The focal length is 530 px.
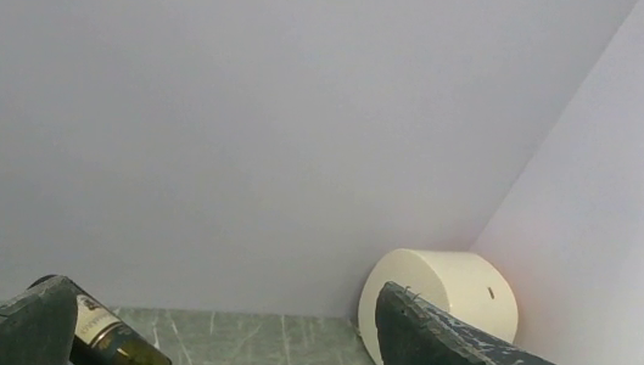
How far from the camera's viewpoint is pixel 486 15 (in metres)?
0.886

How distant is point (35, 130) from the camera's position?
678 mm

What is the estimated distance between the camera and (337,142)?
0.893 m

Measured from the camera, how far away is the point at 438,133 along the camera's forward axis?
38.22 inches

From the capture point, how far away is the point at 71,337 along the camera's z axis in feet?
0.426

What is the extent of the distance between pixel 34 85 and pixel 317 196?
0.485 meters

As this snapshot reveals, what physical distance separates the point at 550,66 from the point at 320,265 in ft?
1.770

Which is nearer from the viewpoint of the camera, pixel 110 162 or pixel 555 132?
pixel 110 162

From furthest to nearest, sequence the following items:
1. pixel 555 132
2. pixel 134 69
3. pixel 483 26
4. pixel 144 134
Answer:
pixel 555 132, pixel 483 26, pixel 144 134, pixel 134 69

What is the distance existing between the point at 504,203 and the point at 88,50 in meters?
0.846

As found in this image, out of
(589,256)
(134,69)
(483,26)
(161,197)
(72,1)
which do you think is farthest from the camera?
(589,256)

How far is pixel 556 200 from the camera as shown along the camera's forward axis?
1035 mm

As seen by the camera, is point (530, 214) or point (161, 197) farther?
point (530, 214)

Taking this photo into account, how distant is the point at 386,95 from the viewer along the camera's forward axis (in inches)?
34.87

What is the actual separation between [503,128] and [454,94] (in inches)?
5.80

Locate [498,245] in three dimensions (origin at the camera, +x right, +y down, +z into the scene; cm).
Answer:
(35.4, 13.1, 112.1)

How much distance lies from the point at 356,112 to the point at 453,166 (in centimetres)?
25.5

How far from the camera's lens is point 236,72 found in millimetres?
760

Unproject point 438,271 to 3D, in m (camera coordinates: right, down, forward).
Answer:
(0.197, 0.155, 0.925)

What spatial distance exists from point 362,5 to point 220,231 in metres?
0.419

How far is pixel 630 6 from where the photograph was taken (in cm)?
99.8

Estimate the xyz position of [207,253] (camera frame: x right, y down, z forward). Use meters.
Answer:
(-0.201, 0.125, 0.899)

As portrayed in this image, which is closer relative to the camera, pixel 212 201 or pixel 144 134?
pixel 144 134
